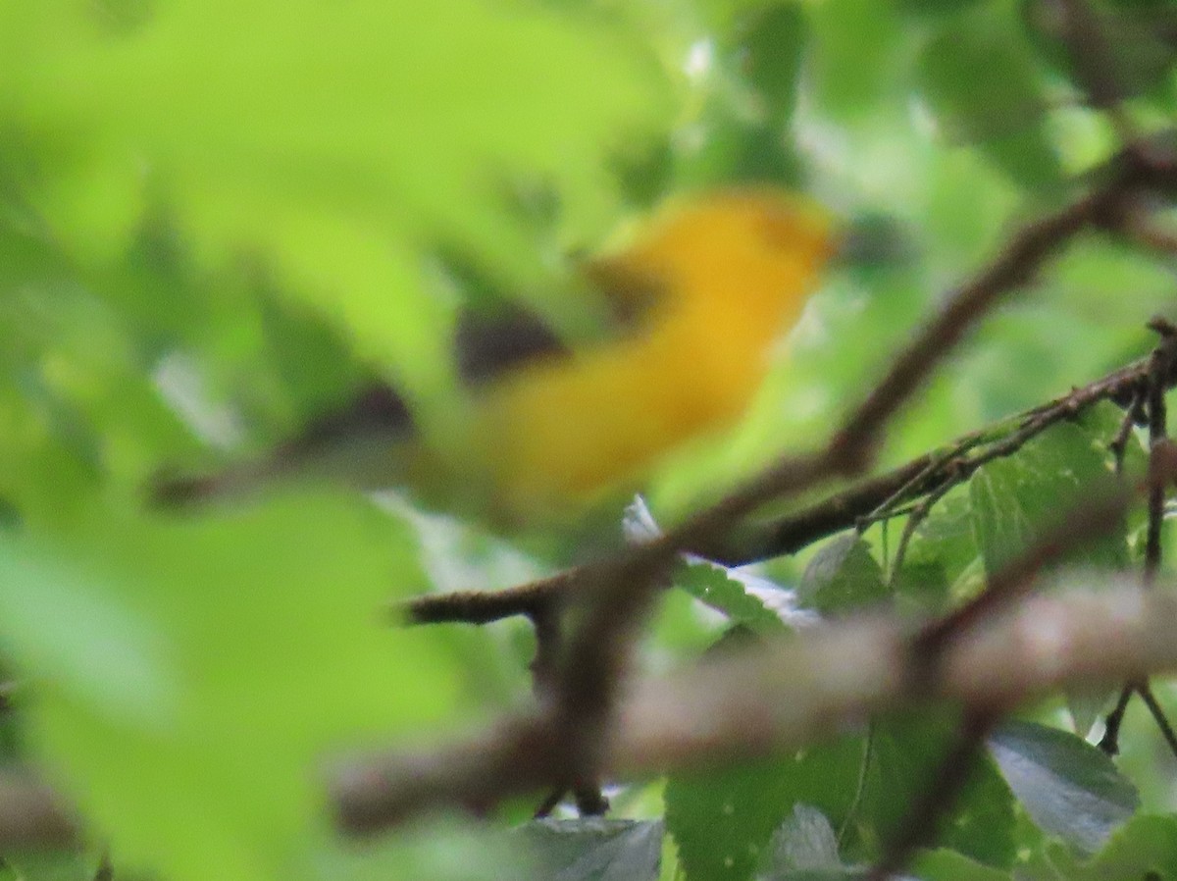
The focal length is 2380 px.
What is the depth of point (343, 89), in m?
0.24
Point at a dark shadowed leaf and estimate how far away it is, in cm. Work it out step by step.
Pixel: (1064, 783)
Endpoints: (997, 730), (1117, 826)
Apparent size = √((1117 − 997)² + (826 − 730)²) = 154 px
Actual size ≈ 2.4 cm
Depth = focal length × actual size / apparent size = 2380 × 2.4 / 154 = 37.1 cm
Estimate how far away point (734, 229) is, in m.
0.55
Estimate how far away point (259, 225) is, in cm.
24.2
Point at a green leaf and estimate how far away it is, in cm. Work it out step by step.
Pixel: (989, 93)
Endpoints: (948, 21), (1041, 185)
Apparent size = √((1041 − 948)² + (185 − 21)²) = 189 px
Actual size ≈ 3.7 cm
Depth = focal length × actual size / apparent size = 2380 × 3.7 / 189 = 46.6 cm
